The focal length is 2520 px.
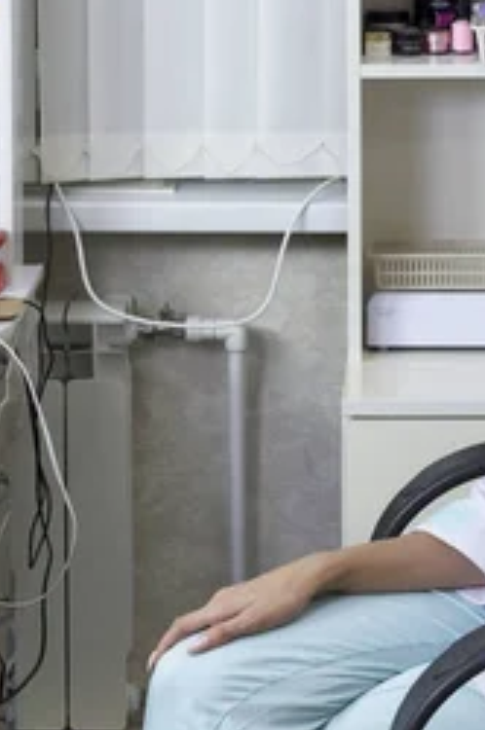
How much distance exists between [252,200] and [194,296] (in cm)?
17

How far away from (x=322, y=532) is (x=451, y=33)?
770 millimetres

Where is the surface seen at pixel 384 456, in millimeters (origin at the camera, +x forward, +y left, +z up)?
(2927, -165, -107)

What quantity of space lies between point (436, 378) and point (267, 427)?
23.0 inches

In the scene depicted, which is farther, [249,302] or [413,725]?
[249,302]

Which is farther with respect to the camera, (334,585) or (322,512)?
(322,512)

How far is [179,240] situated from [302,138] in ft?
0.76

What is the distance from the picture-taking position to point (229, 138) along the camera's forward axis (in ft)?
11.4

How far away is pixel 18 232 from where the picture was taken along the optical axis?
3.28 metres

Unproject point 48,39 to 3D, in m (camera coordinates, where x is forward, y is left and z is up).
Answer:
(3.45, 0.26, 0.44)

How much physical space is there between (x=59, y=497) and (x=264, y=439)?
0.31m

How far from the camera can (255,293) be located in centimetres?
356

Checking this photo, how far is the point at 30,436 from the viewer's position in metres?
3.44

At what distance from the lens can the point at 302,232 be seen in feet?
11.5

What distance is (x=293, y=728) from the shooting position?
2139mm

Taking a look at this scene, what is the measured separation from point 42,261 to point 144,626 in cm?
55

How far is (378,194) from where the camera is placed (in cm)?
341

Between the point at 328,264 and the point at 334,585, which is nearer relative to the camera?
the point at 334,585

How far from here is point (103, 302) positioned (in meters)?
3.53

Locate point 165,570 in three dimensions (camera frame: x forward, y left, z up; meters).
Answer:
(3.62, 0.11, -0.30)

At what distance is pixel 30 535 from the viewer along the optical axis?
3.43m
